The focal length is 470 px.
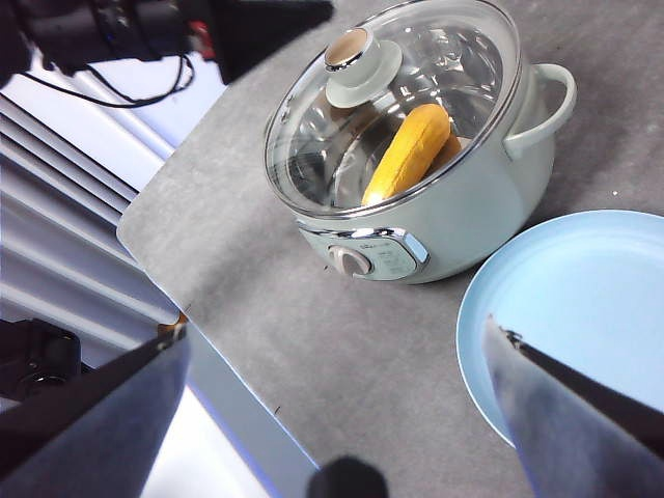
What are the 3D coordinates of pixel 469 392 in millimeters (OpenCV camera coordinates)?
(97, 109, 352)

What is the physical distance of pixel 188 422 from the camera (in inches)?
20.34

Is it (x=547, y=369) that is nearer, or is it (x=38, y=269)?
(x=547, y=369)

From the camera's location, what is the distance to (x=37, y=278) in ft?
4.610

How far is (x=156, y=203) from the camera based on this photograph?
0.791 meters

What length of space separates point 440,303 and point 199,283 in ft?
1.111

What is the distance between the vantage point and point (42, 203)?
143.2 centimetres

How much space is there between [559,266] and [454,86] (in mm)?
199

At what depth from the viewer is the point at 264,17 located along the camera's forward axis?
0.346 m

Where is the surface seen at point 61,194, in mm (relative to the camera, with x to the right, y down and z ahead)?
(-878, -167, 1482)

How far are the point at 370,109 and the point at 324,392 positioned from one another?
292 millimetres

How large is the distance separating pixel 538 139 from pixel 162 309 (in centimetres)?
167.0

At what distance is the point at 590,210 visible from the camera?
15.88 inches

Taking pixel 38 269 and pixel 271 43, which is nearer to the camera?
pixel 271 43

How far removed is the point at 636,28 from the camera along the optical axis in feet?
1.562

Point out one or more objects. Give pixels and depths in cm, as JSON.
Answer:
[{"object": "steamer", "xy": [457, 218], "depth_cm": 36.1}, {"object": "plate", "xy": [581, 301], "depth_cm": 36.2}, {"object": "yellow corn", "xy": [407, 155], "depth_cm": 42.6}]

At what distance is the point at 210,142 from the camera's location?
805 mm

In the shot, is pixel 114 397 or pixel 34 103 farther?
pixel 34 103
